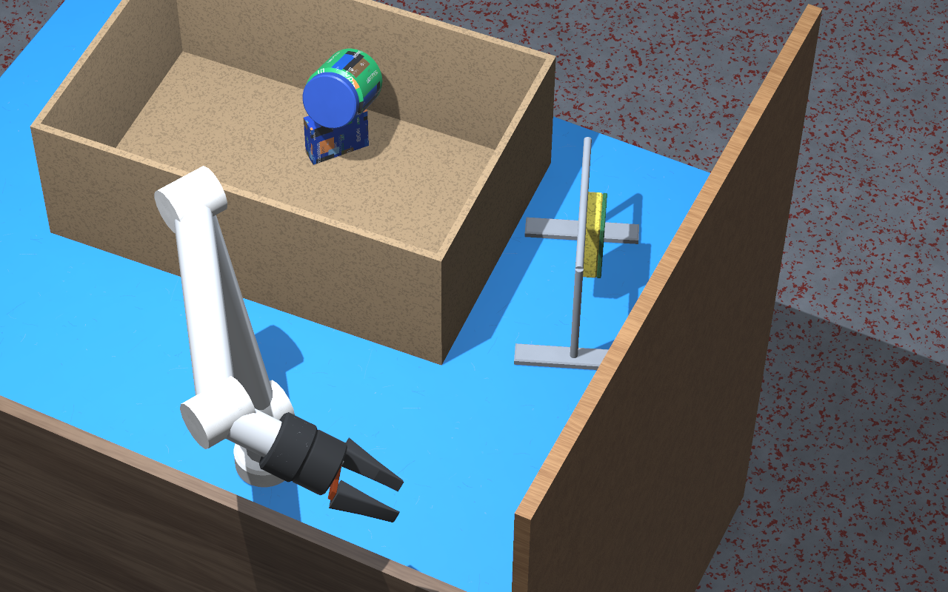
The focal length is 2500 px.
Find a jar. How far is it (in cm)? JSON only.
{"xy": [342, 88], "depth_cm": 345.5}
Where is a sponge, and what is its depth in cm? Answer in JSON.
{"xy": [595, 234], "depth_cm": 332.4}
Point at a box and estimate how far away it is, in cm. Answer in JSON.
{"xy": [335, 139], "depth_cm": 358.3}
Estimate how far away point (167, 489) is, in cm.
311.2
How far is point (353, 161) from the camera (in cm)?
360.8
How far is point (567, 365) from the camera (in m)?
3.372
